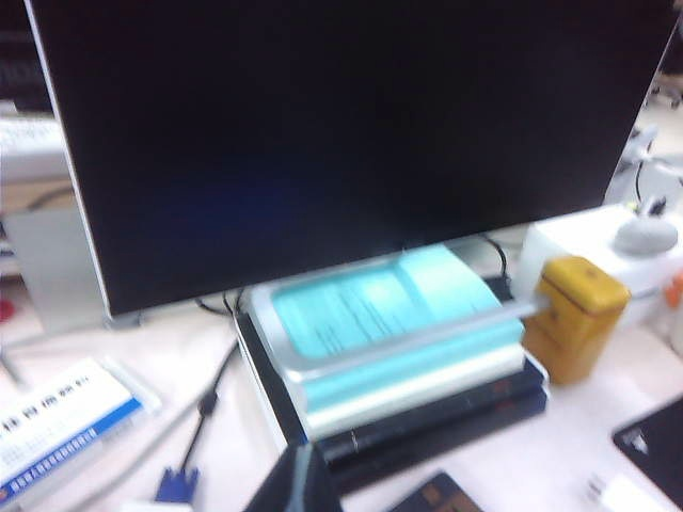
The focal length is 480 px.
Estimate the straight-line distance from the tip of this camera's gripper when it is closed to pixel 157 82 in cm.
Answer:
25.9

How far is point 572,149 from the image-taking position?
487mm

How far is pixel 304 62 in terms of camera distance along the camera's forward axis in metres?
0.316

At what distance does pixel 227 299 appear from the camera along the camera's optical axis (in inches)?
24.15

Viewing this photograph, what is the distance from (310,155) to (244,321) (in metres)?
0.270

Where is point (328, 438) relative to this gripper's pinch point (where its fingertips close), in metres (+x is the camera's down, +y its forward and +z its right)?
(0.128, 0.346, -0.011)

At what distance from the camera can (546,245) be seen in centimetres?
62.6

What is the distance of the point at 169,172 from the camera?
1.043 ft

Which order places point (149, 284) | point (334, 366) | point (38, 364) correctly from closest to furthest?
point (149, 284)
point (334, 366)
point (38, 364)

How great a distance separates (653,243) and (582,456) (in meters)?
0.273

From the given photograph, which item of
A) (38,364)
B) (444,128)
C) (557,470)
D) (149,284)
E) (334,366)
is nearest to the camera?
(149,284)

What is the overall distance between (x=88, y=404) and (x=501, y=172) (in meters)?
0.461

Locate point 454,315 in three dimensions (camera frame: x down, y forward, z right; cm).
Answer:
(6.3, 52.2, 11.1)

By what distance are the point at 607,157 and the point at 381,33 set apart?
321 mm

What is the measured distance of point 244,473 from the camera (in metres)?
0.461

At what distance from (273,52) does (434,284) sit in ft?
1.103

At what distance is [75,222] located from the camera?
520mm

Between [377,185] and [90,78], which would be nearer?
[90,78]

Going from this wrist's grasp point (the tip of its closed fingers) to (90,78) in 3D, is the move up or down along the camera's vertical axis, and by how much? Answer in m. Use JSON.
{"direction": "up", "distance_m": 0.137}

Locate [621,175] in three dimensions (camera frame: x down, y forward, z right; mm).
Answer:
(-125, 745, 414)

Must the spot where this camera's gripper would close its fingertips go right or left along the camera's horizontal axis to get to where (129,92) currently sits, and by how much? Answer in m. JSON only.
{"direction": "left", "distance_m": 0.119}

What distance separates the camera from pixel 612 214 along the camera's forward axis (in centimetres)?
68.4

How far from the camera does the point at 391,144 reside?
38.3cm

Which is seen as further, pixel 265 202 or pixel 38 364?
pixel 38 364

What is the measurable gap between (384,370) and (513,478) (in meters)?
0.173

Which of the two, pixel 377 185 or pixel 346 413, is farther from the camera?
pixel 346 413

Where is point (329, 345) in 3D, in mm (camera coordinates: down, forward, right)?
(85, 469, -21)
